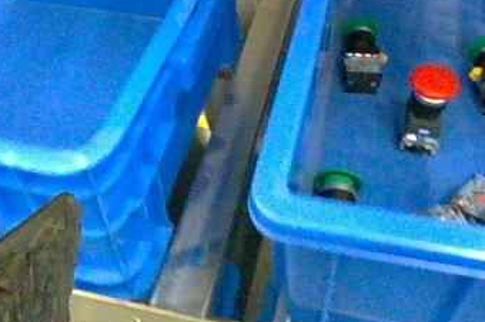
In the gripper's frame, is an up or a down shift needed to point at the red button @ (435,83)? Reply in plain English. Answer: To aim directly at the red button @ (435,83), the end effector must shift, in its own frame, down.
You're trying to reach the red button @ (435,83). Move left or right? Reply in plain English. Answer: With the gripper as reference, the red button @ (435,83) sits to the right.
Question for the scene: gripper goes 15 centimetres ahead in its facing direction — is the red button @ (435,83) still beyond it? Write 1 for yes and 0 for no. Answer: 1
